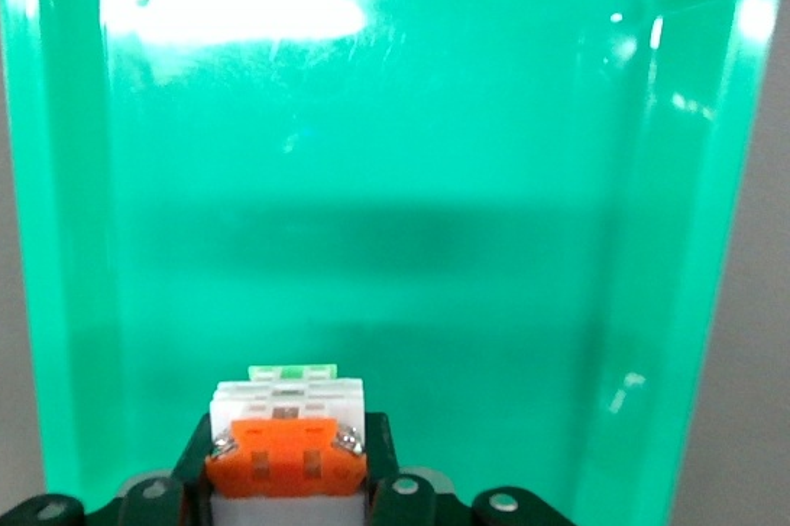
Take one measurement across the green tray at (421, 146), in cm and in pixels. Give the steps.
Physical size ≈ 26.0 cm
Edges: (22, 239), (725, 239)
Size in pixels = 725 − 22 = 703 px
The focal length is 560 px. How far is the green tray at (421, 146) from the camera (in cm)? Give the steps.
Depth = focal length × physical size ÷ size in pixels = 560 × 26.0 ÷ 703 = 20.7 cm
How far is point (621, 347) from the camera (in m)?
0.241
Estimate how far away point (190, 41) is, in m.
0.214
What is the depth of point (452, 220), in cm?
23.3
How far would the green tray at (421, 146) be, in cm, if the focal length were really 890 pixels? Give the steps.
Depth = focal length × physical size ÷ size in pixels = 890 × 26.0 ÷ 703 = 32.9 cm
